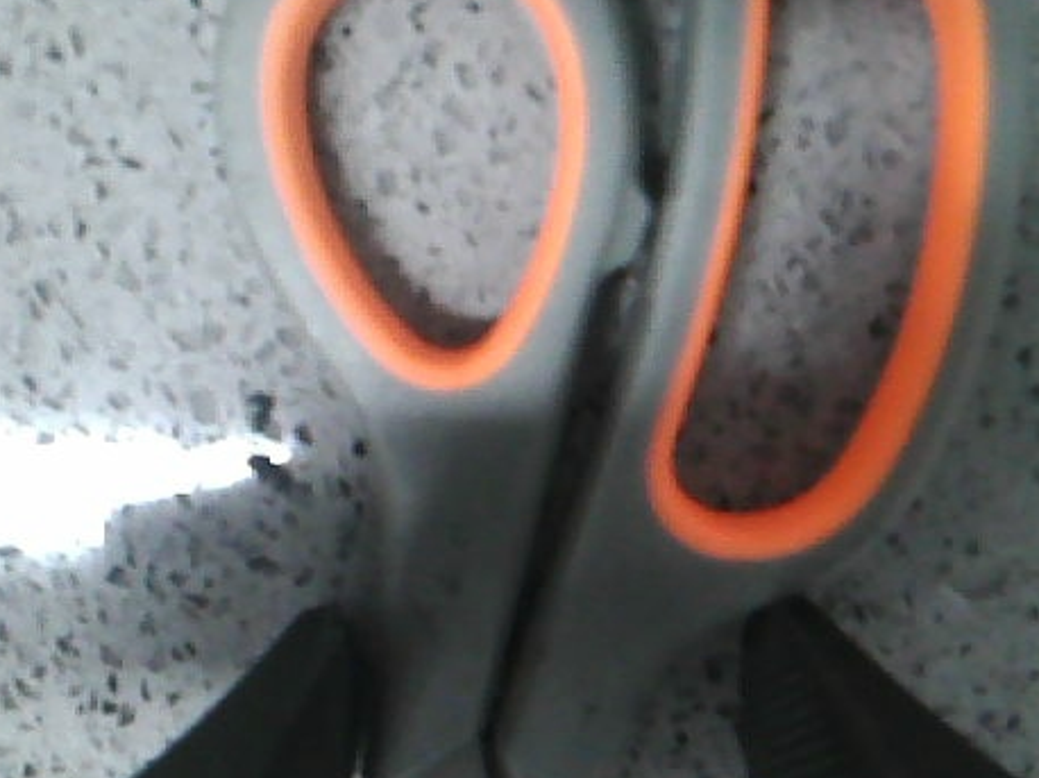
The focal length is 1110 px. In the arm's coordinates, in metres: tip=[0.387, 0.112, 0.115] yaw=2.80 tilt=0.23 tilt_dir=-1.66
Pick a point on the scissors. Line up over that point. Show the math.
Scissors: pixel (495, 679)
Going straight down, the gripper lands at: (568, 684)
Offset right in the image ≈ -0.007 m
Offset up in the image ≈ 0.002 m
Image right, in the arm's axes = (cos(yaw), sin(yaw)) = (cos(2.80), sin(2.80)) = (-0.942, 0.335)
Image up, in the arm's axes = (-sin(yaw), cos(yaw)) = (-0.335, -0.942)
Move = offset right × image right + offset up × image up = -0.007 × (-0.942, 0.335) + 0.002 × (-0.335, -0.942) = (0.006, -0.004) m
Goal = tip + move = (0.387, 0.112) + (0.006, -0.004) = (0.393, 0.108) m
Length of the move = √(0.006² + (-0.004)²) = 0.007 m
Lined up before moving (within 0.02 m)? 0.007 < 0.02, so yes
